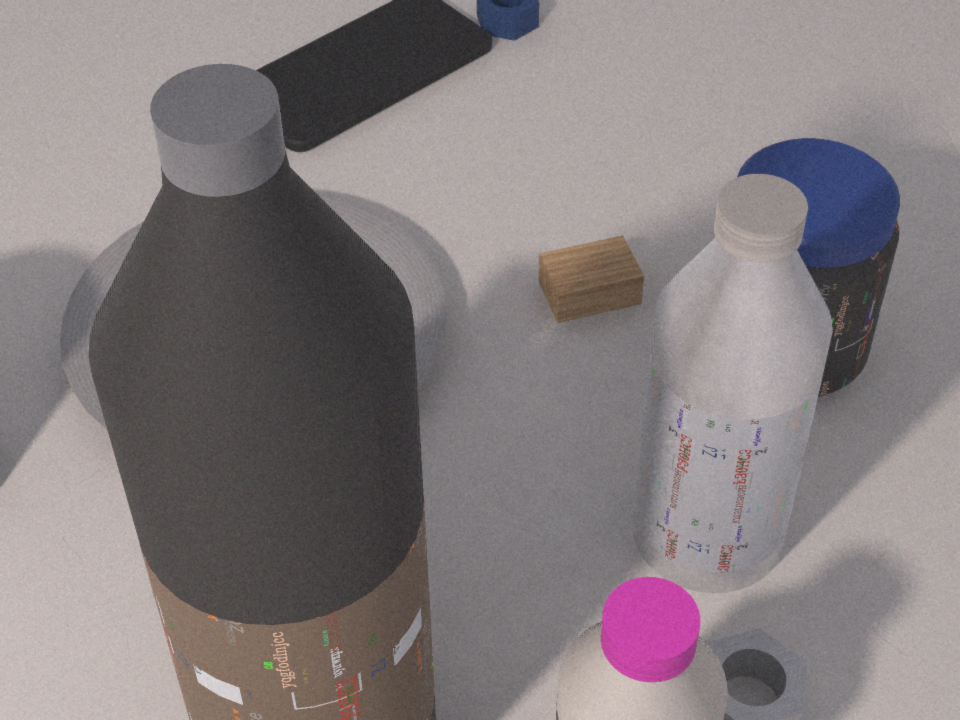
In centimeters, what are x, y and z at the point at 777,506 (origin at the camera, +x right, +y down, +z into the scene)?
(11.5, 5.7, 61.9)

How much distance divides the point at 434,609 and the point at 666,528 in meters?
0.100

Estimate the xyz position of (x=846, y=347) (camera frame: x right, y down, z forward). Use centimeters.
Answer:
(15.9, -0.5, 69.5)

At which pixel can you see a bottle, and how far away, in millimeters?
(267, 426), 402 millimeters

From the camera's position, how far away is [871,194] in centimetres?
66.7

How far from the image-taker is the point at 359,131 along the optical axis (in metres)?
0.848

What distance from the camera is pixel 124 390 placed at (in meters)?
0.410

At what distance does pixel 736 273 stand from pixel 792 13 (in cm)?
41.9

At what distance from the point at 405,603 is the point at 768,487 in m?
0.175

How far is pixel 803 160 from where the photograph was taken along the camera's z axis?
2.236ft

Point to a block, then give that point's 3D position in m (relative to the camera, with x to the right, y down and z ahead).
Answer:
(590, 278), at (0.052, -0.038, 0.747)

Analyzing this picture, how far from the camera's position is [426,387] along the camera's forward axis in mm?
728

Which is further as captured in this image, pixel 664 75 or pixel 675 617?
pixel 664 75

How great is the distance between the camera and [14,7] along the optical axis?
0.925 m

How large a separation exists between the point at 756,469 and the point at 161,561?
236 millimetres

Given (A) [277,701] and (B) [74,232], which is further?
(B) [74,232]

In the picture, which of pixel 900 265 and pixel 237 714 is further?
pixel 900 265

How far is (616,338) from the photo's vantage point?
74.7 centimetres

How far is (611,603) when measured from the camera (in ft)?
1.616
